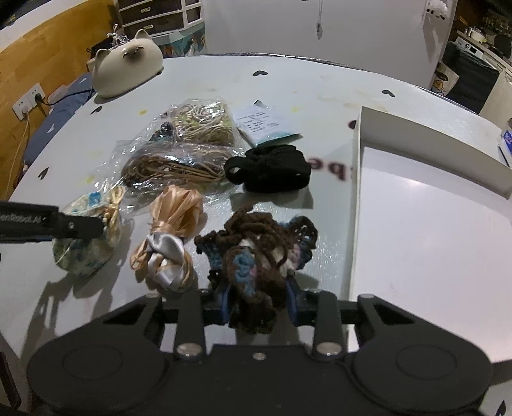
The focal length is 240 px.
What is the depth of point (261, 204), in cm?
23.9
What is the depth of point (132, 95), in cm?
39.3
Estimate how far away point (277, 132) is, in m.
0.283
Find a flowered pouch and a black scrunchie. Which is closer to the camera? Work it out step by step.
Flowered pouch: at (80, 257), depth ≈ 16.8 cm
Black scrunchie: at (267, 169), depth ≈ 22.0 cm
Depths: 16.8 < 22.0
Closer to the camera: flowered pouch
